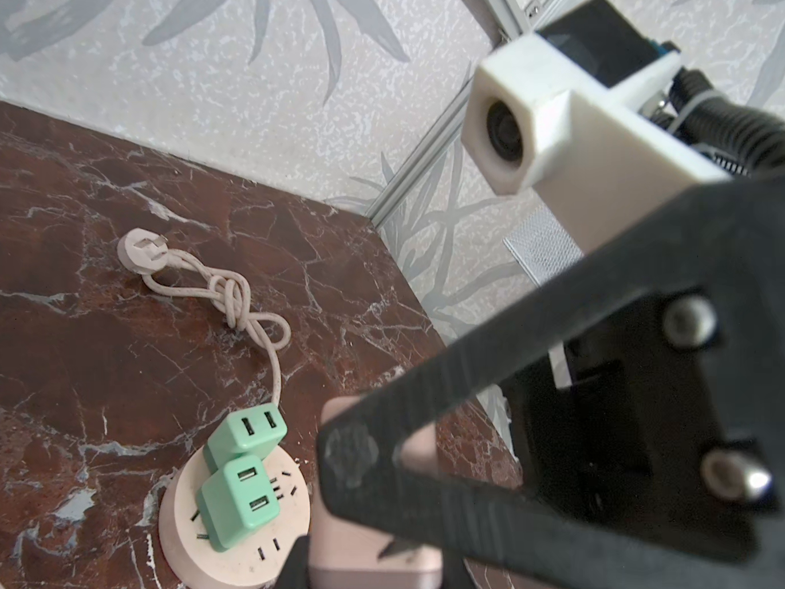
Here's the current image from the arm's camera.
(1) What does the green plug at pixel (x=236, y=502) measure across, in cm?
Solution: 4.9 centimeters
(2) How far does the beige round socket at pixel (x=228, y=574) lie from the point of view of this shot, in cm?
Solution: 24.4 centimeters
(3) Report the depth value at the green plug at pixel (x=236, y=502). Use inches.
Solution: 8.9 inches
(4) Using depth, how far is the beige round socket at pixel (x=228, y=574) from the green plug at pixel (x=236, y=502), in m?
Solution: 0.054 meters
